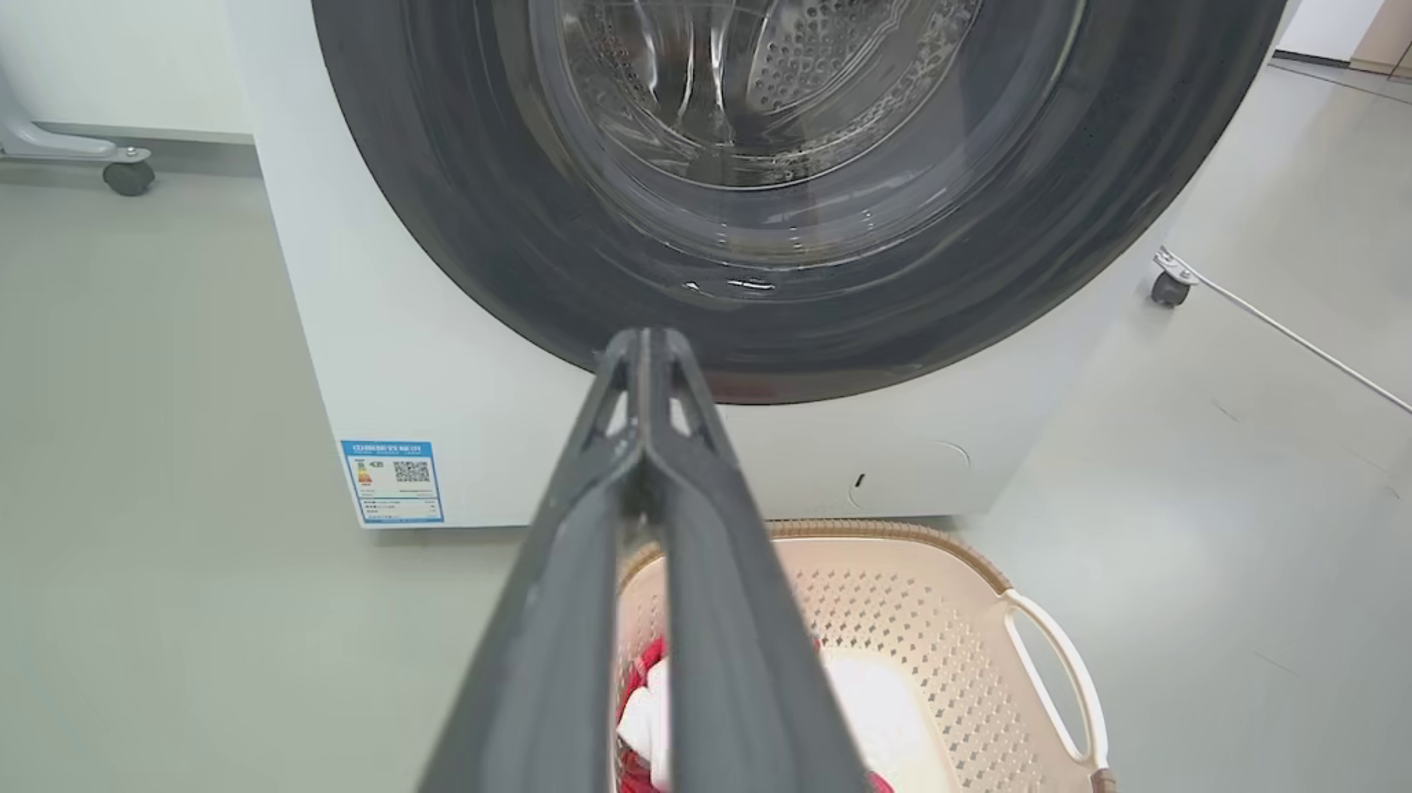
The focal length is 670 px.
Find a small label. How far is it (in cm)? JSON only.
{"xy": [391, 467], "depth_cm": 55.3}
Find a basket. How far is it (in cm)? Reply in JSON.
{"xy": [909, 605], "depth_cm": 53.3}
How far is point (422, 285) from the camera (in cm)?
44.1
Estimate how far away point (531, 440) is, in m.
0.543
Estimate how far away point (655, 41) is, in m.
0.396
